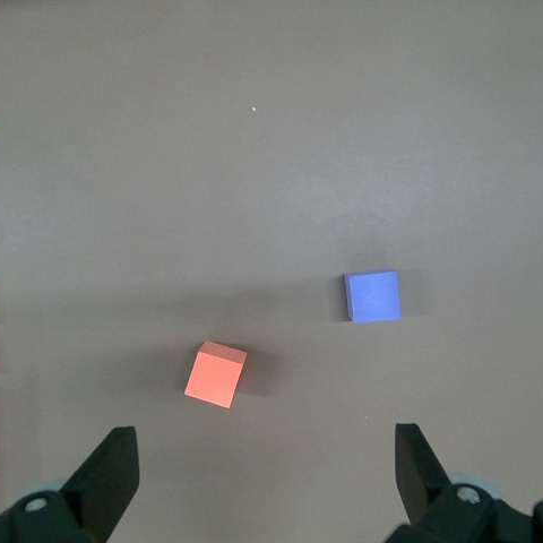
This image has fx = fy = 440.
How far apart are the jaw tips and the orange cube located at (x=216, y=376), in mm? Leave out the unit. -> 400
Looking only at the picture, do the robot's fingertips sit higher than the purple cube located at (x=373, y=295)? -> no
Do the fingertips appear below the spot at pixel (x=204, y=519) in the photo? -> no
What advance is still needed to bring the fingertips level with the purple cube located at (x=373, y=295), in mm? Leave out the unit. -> 376
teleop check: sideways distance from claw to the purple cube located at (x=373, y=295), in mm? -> right 110
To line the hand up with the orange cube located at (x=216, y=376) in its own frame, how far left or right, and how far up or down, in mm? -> left 85 / down 113
